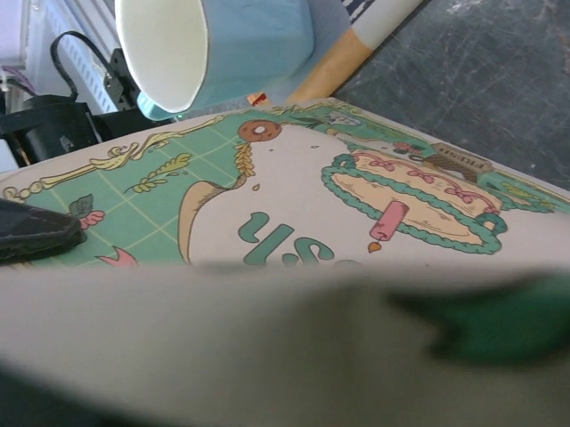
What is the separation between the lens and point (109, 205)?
4.54 inches

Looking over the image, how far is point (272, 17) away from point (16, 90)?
1.991 ft

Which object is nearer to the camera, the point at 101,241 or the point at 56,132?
the point at 101,241

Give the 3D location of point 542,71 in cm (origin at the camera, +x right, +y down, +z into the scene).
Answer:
(13.7, -7.5, 18.1)

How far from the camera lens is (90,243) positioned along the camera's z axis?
0.103 meters

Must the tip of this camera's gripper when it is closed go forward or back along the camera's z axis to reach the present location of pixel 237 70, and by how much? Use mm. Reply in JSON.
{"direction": "forward", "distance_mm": 47}

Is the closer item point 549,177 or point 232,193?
point 232,193

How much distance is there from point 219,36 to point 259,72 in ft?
0.157

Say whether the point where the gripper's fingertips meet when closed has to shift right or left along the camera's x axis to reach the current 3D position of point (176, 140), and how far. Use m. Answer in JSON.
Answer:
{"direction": "left", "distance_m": 0.043}

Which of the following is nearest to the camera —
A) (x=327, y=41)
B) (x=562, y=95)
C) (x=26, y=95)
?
(x=562, y=95)

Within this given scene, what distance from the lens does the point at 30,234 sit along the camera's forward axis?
0.089m

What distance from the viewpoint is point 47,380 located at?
0.032 metres

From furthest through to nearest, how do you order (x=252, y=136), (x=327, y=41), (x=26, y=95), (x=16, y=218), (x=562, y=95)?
(x=26, y=95) > (x=327, y=41) > (x=562, y=95) > (x=252, y=136) > (x=16, y=218)

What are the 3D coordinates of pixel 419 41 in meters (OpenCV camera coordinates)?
(0.083, -0.106, 0.212)

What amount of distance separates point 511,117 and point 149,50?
221 mm

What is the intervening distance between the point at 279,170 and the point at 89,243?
0.069 m

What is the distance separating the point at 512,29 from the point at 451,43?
30 millimetres

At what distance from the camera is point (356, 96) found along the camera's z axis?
250mm

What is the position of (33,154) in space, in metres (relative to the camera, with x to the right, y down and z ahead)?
(-0.215, -0.052, 0.297)

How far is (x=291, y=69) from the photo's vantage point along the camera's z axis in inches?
9.44

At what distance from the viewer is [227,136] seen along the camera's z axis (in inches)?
6.01

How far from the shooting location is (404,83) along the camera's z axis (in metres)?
0.226

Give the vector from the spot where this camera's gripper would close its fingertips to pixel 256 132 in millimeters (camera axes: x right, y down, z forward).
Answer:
(-10, -58, 9)

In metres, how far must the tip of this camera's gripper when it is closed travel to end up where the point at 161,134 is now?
0.075

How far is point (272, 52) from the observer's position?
0.700 feet

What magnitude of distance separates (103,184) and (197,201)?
35mm
